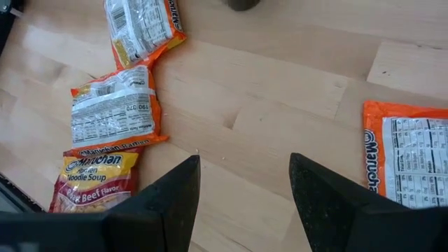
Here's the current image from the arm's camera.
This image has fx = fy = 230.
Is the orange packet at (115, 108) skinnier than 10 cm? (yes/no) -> no
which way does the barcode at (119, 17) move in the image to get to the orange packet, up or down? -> down
